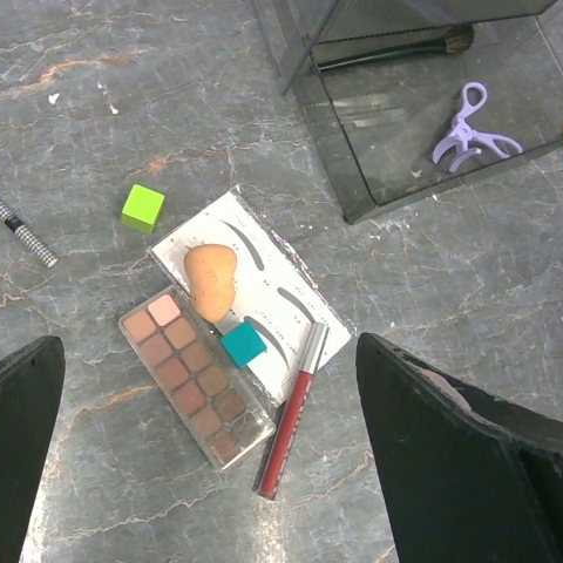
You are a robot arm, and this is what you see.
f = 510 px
Relative to the green cube at pixel (142, 208), is a leftward gripper move in the camera view a move toward or away from it? Answer: toward
If you stood behind the camera looking the way it points, which hand would be on the side of the long palette: left or right? Answer: left
After a left-right flip of the image, is the green cube at pixel (142, 208) to the left or right of the teal cube at pixel (243, 344)? Answer: right
